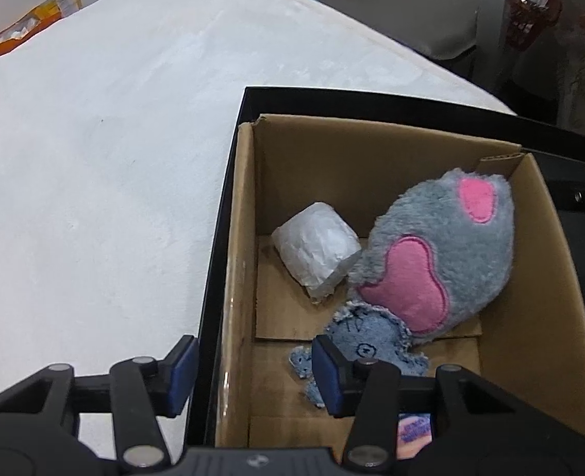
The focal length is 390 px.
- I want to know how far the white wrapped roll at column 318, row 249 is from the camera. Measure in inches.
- 7.8 in
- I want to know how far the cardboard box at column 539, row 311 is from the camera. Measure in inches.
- 6.3 in
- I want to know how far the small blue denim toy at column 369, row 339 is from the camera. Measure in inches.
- 7.1 in
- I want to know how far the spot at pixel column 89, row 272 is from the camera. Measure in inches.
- 9.3 in
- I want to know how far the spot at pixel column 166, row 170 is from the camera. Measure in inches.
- 11.2 in
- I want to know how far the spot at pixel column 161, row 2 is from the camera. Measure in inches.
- 17.7 in
